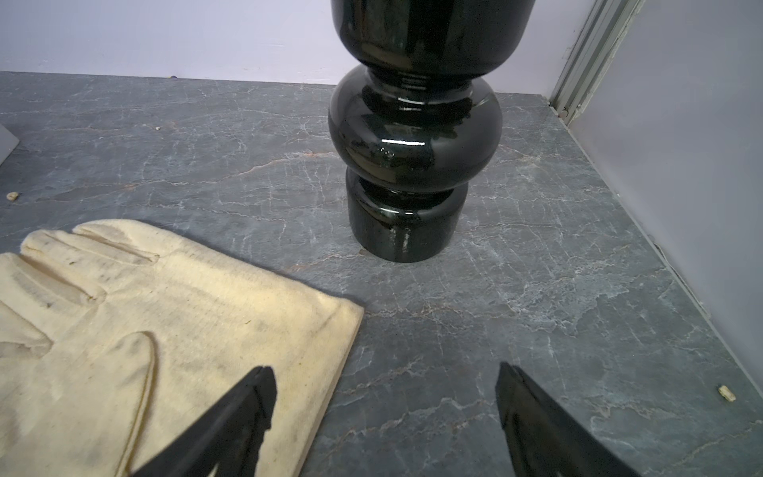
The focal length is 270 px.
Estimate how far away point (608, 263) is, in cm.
21.0
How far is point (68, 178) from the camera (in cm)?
25.1
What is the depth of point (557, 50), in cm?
34.6
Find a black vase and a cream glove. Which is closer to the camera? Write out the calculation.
Black vase: pixel (413, 136), depth ~ 13.4 cm
Cream glove: pixel (173, 331), depth ~ 16.2 cm
Depths: 13.4 < 16.2
Closer to the camera: black vase
